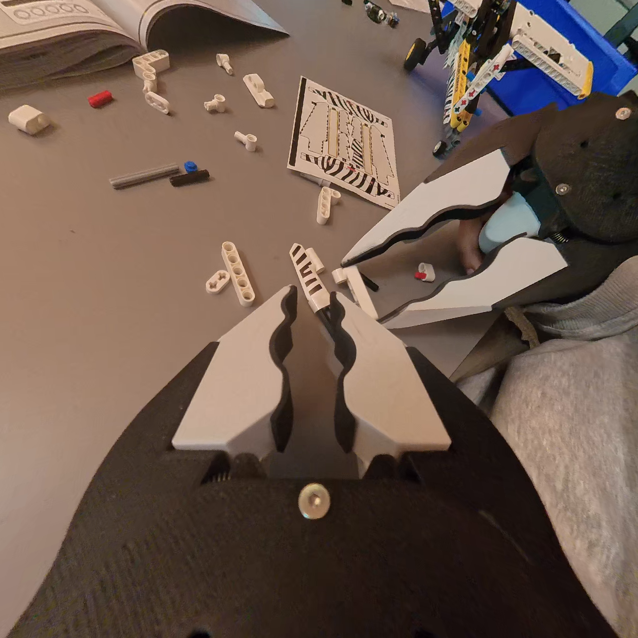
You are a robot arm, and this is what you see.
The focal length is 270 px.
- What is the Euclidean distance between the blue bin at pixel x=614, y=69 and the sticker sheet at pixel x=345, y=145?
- 40.4 cm
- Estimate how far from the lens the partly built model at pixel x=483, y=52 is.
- 27.0 cm
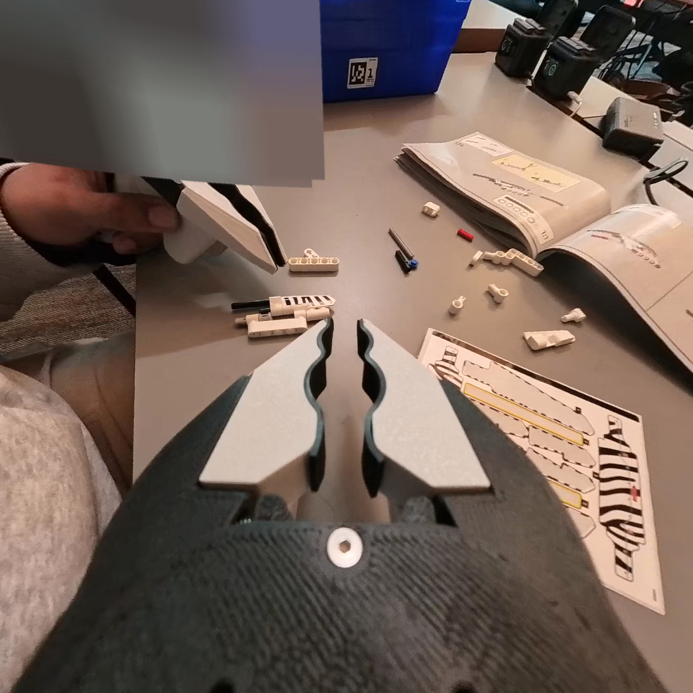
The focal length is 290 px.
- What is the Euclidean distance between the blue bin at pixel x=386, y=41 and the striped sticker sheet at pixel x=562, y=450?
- 48.3 cm
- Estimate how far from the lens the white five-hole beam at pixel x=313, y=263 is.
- 22.8 cm
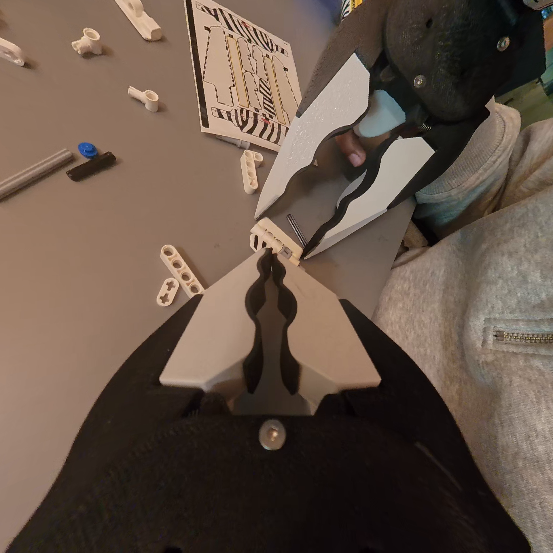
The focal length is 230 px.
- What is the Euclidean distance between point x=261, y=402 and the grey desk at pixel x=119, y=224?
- 12.5 cm
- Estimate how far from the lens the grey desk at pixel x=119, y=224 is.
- 12.3 cm
